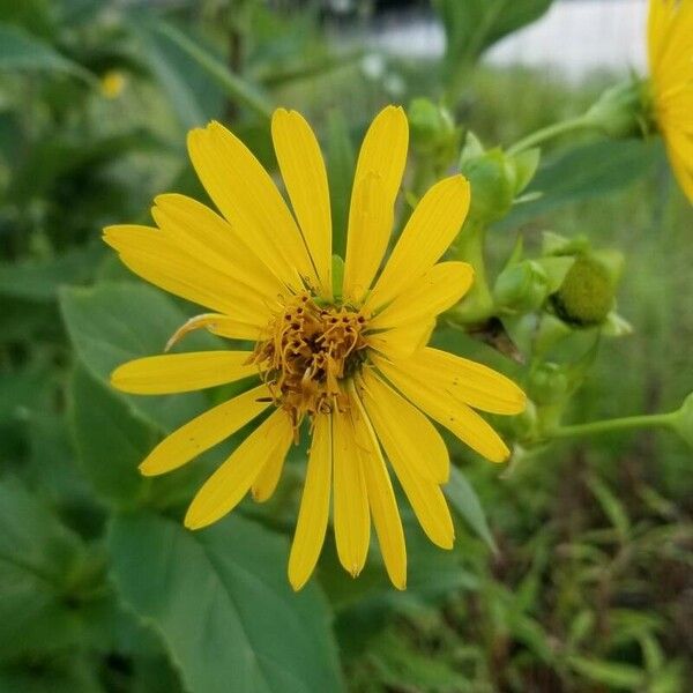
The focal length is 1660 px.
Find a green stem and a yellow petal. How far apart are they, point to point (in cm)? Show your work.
Green stem: at (615, 425), depth: about 27.0 cm
Yellow petal: at (380, 499), depth: about 25.5 cm
Difference in the image plane: about 4.0 cm
Depth difference = 27.0 - 25.5 = 1.5 cm
Straight-line distance = sqrt(difference in the image plane^2 + depth difference^2) = sqrt(4.0^2 + 1.5^2) = 4.3 cm
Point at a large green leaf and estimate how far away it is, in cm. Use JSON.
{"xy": [586, 174], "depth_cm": 33.1}
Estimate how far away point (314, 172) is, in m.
0.250
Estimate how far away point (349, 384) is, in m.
0.267
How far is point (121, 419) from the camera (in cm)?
31.9
